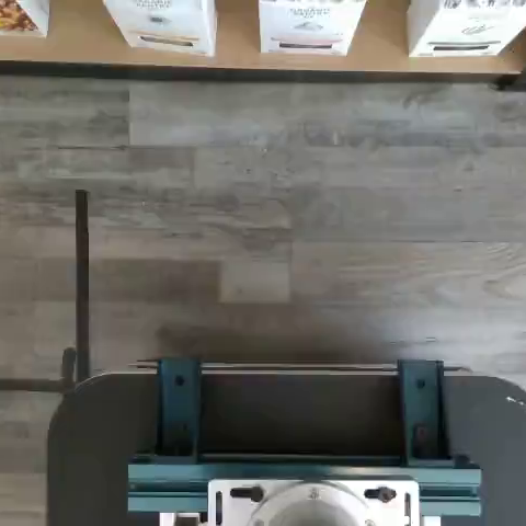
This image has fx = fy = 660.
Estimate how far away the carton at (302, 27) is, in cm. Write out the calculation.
Actual size ≈ 11.8 cm
Endpoints: (260, 27), (356, 27)
Apparent size = 356 − 260 = 96 px
Depth = focal length × actual size / apparent size = 660 × 11.8 / 96 = 81.1 cm
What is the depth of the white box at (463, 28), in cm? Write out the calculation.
Actual size ≈ 14.9 cm
Endpoints: (408, 28), (523, 28)
Apparent size = 523 − 408 = 115 px
Depth = focal length × actual size / apparent size = 660 × 14.9 / 115 = 85.5 cm
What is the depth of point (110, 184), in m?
0.996
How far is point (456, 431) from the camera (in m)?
0.650
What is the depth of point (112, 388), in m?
0.673
